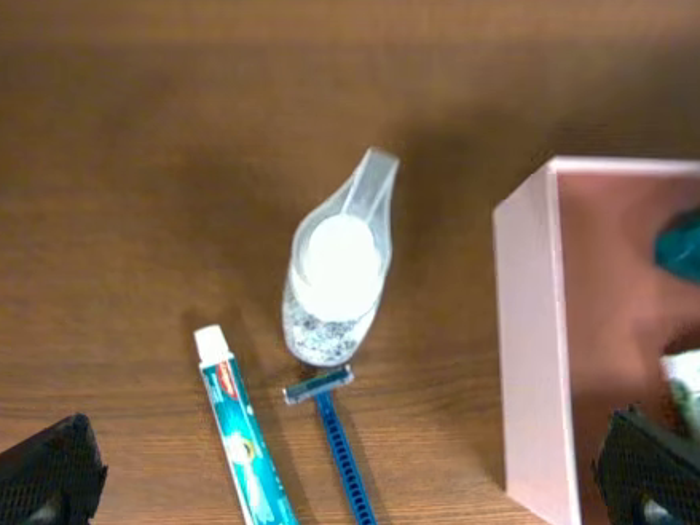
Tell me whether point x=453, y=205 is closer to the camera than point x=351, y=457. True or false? false
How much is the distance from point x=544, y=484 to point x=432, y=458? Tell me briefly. 78 mm
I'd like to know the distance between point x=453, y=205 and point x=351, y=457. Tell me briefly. Around 188 mm.
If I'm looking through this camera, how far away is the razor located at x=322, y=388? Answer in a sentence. I'd estimate 326 mm.
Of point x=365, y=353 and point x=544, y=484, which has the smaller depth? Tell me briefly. Point x=544, y=484, it seems.
